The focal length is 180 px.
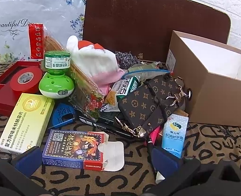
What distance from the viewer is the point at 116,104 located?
0.990ft

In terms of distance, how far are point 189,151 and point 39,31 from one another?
0.404 meters

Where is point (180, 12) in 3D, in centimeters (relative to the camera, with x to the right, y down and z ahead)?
(19.8, -27.0, 48.3)

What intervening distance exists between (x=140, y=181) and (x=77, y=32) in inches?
17.81

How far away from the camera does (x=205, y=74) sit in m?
0.290

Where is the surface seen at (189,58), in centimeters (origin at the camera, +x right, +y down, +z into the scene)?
(15.8, -8.9, 36.3)

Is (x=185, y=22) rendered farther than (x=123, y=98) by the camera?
Yes

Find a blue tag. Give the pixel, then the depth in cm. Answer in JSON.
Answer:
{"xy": [64, 114], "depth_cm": 30.8}

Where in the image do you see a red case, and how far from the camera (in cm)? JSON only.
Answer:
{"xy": [5, 97], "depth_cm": 29.9}

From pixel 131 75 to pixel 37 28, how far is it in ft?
0.788

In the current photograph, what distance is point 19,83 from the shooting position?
30.7cm

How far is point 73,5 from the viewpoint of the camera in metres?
0.454

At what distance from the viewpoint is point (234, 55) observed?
52.9 centimetres

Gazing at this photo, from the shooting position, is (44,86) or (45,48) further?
(45,48)

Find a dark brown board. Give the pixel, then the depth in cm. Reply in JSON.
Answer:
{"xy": [155, 22], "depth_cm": 50.1}

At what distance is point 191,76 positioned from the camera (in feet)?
1.152

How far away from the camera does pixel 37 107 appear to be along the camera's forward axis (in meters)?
0.281

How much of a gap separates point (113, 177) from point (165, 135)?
0.109 m

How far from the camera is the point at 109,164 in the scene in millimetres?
248

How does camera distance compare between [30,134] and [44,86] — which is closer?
[30,134]
